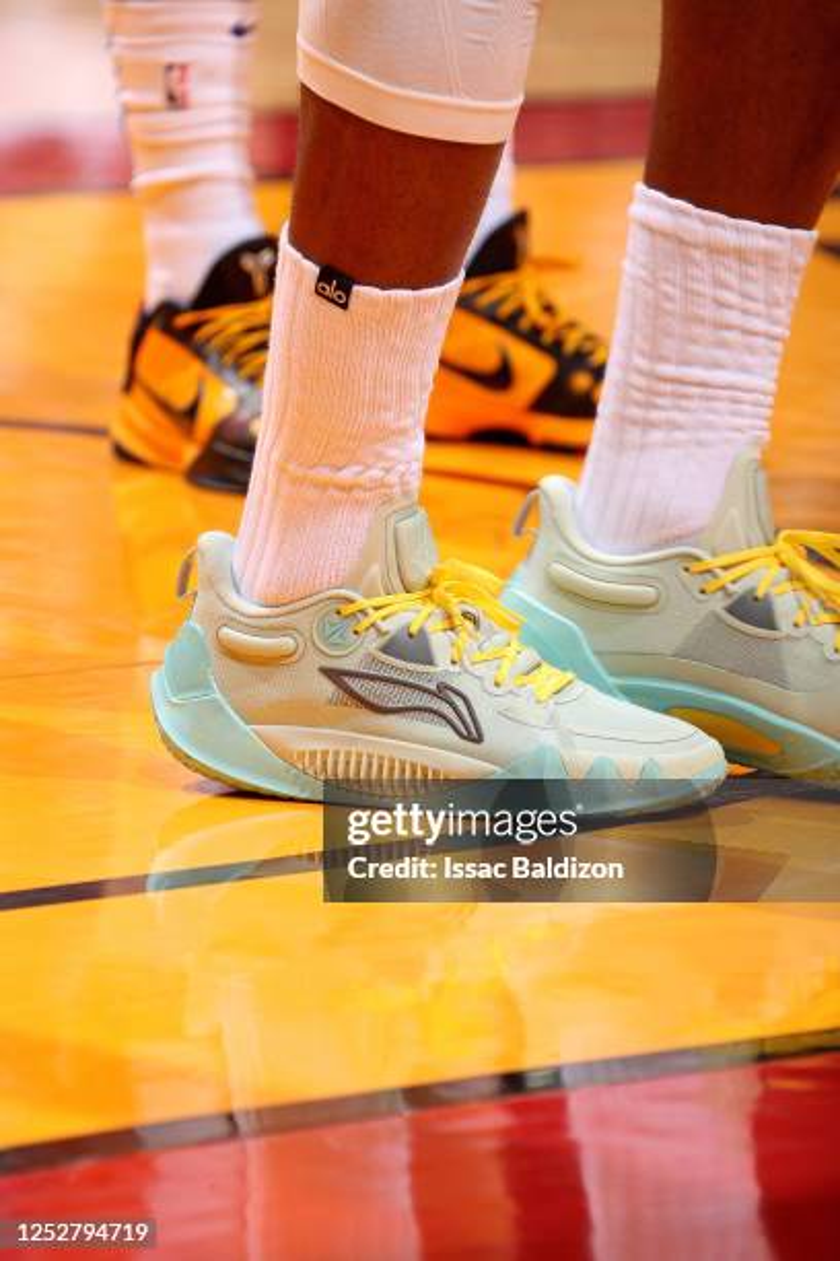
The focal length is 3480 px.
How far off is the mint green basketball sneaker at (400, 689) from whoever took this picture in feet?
6.0 feet.
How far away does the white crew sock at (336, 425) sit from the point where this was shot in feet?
5.9 feet.
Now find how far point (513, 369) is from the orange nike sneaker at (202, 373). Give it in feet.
0.8 feet.
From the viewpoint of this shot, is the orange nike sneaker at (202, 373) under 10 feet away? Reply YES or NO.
YES.
